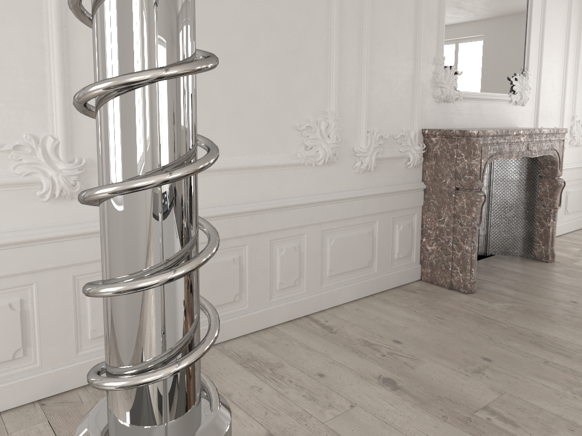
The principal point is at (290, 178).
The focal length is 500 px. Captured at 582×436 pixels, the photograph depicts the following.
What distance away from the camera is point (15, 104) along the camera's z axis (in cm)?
218

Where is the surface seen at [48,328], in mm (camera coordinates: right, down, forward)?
(-1134, 703, 2344)

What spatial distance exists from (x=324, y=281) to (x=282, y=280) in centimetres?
39

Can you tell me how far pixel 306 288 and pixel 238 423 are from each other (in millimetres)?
1254

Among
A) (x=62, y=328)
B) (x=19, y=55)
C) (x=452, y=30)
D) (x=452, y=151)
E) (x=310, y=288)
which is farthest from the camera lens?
(x=452, y=30)

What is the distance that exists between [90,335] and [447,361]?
1879 millimetres

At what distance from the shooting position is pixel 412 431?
2.13 m

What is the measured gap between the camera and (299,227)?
3262 millimetres

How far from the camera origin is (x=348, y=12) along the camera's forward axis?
11.0 ft

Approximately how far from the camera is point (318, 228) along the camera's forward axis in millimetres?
3367

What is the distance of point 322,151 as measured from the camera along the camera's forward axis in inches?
129

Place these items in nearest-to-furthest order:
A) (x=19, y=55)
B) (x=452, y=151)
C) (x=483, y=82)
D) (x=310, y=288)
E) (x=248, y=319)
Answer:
1. (x=19, y=55)
2. (x=248, y=319)
3. (x=310, y=288)
4. (x=452, y=151)
5. (x=483, y=82)

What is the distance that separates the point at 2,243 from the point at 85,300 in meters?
0.49

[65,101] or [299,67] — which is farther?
[299,67]

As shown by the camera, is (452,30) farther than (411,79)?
Yes

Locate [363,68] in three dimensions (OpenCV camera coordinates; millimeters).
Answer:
(502, -760, 3483)

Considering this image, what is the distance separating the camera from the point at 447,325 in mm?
3232

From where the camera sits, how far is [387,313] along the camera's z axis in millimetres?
3421

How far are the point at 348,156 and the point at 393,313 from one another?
1114mm

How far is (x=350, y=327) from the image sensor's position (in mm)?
3185

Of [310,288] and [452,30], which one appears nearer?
[310,288]

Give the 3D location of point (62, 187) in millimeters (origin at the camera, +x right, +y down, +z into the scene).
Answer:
(-1039, 44, 2282)

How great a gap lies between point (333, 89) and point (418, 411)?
196 cm
